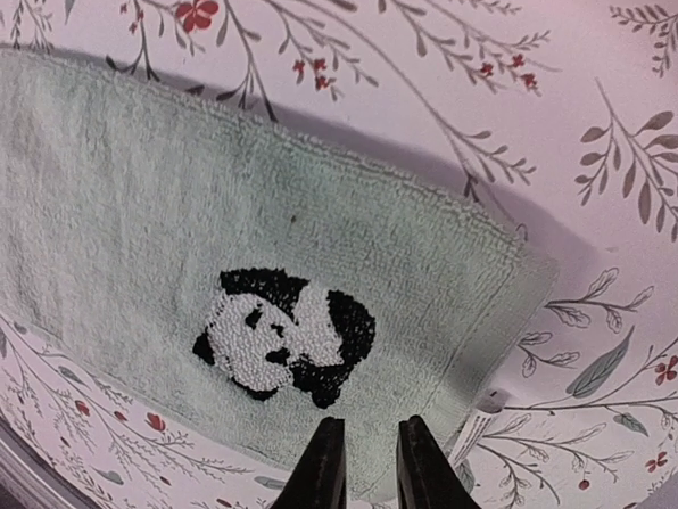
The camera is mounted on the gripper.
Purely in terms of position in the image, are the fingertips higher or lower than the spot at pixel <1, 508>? Higher.
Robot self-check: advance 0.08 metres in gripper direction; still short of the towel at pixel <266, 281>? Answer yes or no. No.
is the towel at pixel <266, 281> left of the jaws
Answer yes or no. Yes.
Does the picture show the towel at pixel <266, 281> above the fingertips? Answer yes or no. Yes.
